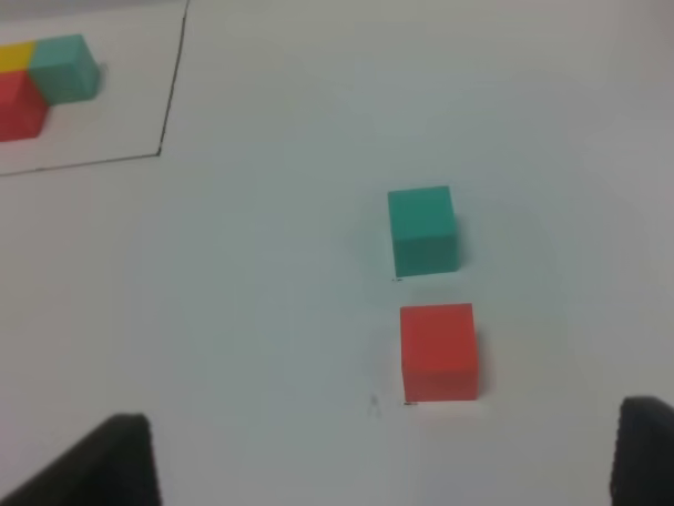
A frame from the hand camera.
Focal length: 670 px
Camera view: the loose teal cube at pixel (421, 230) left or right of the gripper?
Right.

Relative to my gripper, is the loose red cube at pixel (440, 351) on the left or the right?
Right.

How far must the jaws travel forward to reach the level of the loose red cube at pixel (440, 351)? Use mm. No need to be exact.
202 millimetres.

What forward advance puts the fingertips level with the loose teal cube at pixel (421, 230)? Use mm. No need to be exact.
274 millimetres.

